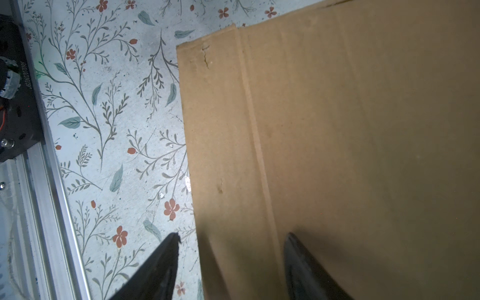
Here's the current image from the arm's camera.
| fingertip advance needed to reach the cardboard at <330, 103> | 46 millimeters |
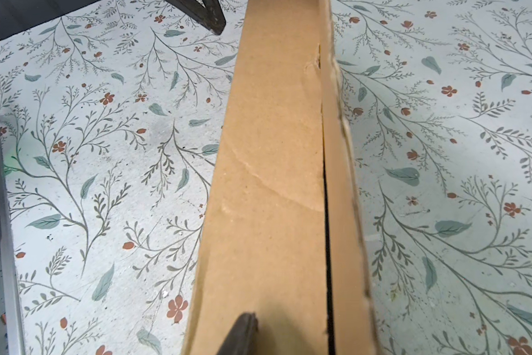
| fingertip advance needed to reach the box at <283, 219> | 31 millimeters |
